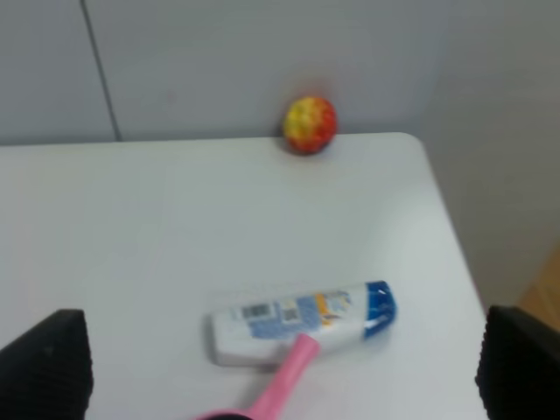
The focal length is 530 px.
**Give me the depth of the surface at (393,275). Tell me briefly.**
The distance between the lens and the surface at (393,275) is 55.2cm.

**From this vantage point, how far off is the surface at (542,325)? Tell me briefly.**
The camera sees the surface at (542,325) at a depth of 10.7cm.

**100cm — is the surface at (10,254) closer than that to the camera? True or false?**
True

